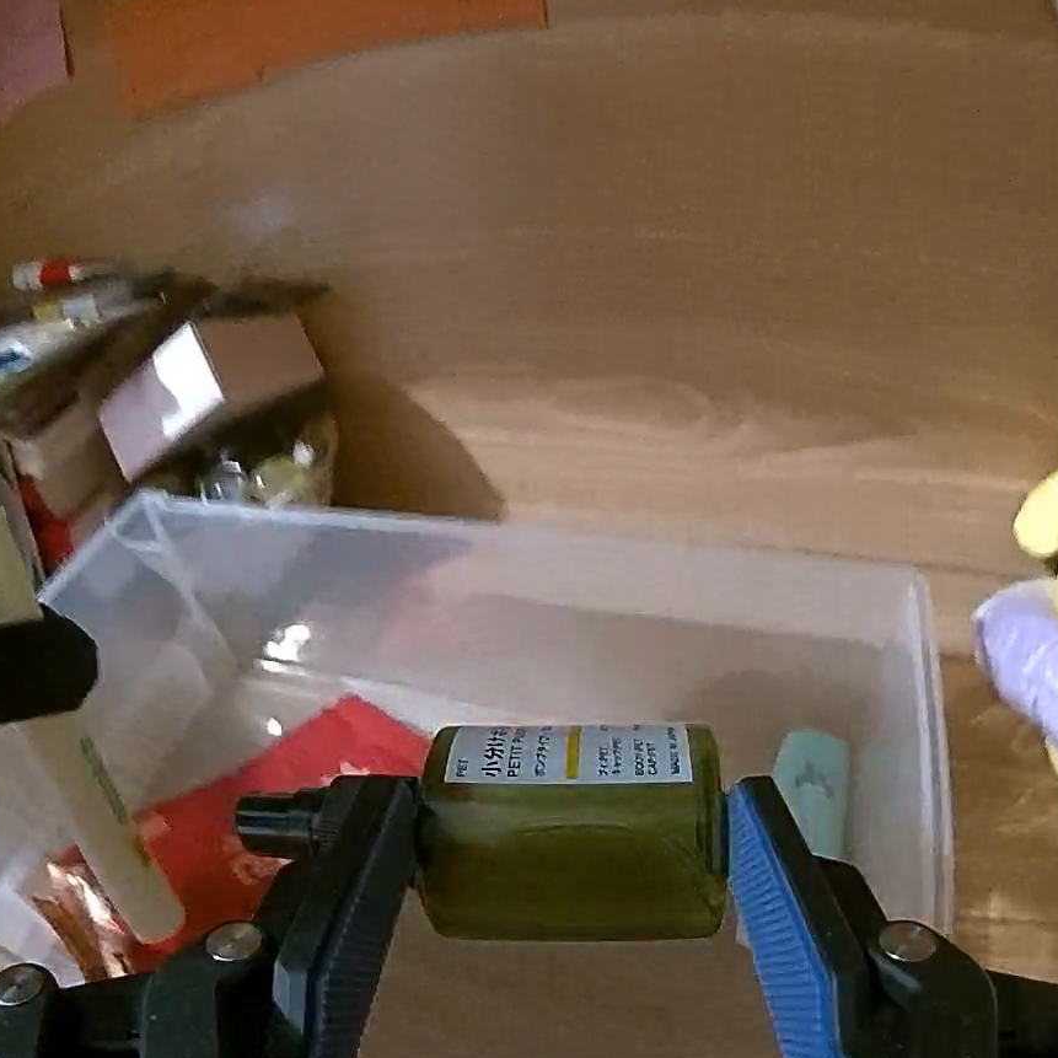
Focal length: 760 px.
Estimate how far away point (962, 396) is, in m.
0.24
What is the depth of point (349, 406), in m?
0.33
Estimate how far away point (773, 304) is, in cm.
24.5
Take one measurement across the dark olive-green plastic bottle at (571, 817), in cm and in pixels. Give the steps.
Physical span ≈ 3.8 cm
Edge pixels: (571, 726), (573, 940)
Span in the image = √((573 - 571)² + (940 - 726)²) = 214 px
